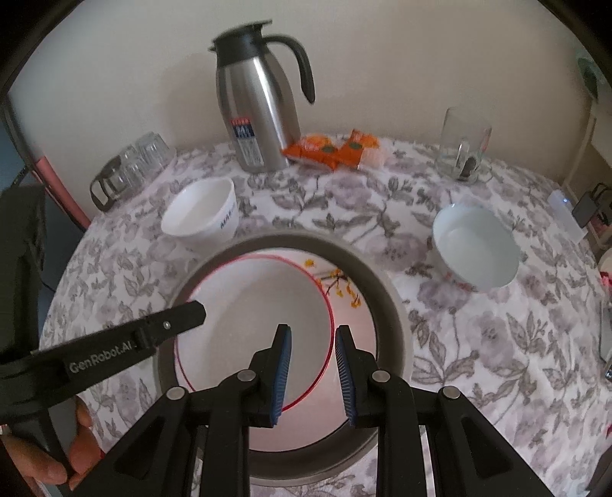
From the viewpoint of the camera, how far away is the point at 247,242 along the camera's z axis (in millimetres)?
232

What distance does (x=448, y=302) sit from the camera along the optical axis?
229mm

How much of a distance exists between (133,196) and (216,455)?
642 millimetres

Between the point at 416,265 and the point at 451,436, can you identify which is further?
the point at 416,265

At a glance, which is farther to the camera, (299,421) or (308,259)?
(308,259)

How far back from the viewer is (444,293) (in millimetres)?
235

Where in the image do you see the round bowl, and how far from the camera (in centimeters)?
[476, 254], 23.3 centimeters

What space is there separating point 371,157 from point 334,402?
334 millimetres

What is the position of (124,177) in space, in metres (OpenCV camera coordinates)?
(-0.476, -0.235, 0.427)

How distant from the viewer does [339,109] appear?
0.413 metres

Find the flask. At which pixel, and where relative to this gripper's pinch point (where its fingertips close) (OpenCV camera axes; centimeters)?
(254, 115), offset (-8.6, -27.3, 16.9)

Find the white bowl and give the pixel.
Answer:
[253, 321]

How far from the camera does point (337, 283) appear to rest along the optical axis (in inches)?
8.11

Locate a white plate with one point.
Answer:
(356, 325)

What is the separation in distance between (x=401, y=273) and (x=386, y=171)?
188 mm

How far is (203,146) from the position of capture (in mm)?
519

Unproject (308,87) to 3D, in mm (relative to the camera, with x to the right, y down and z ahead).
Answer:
(-2, -267, 270)

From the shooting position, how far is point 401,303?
0.580 feet

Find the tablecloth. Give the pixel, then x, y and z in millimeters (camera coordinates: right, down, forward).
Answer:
(478,344), at (182, 81, 197)

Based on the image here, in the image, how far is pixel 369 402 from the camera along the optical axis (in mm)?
68

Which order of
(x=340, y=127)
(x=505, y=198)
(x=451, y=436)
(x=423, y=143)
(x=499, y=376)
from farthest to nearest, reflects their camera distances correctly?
(x=340, y=127)
(x=423, y=143)
(x=505, y=198)
(x=499, y=376)
(x=451, y=436)

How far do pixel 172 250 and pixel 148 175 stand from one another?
0.292 m
